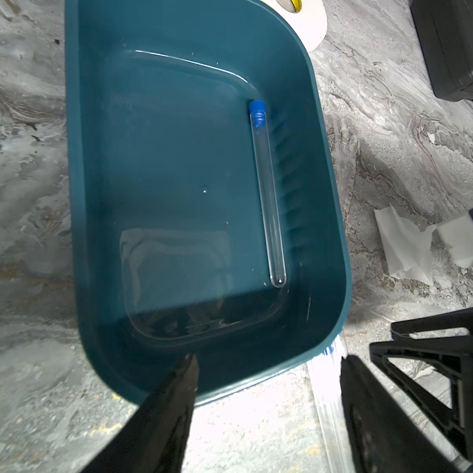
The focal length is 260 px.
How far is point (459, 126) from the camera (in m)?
0.494
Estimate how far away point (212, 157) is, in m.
0.225
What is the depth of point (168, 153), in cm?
20.5
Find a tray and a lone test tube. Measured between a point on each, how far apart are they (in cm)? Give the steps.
Tray: pixel (72, 164), depth ≈ 12.1 cm
Lone test tube: pixel (267, 196), depth ≈ 24.7 cm
Difference in the image plane ≈ 8.8 cm
Depth difference = 24.7 − 12.1 = 12.6 cm
Straight-line distance = √(difference in the image plane² + depth difference²) = √(8.8² + 12.6²) = 15.4 cm
